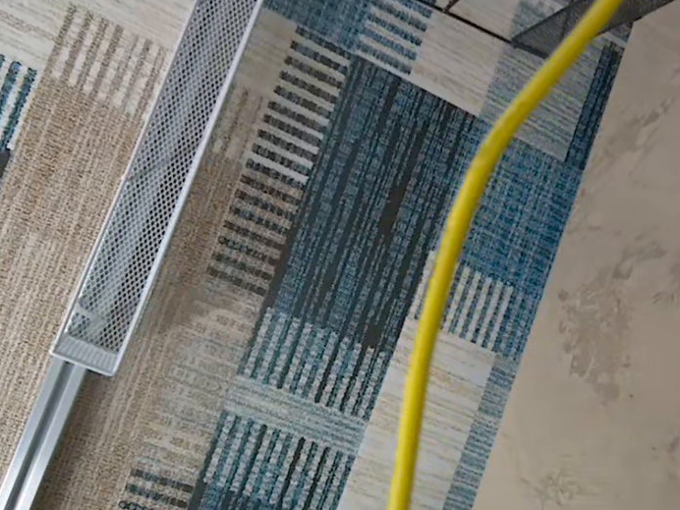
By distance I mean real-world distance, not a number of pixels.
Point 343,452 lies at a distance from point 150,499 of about 7 inches.
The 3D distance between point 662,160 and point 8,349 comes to 23 inches.
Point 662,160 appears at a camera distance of 21 inches.
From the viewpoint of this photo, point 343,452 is 27 inches away.
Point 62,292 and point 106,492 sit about 7 inches from each other.
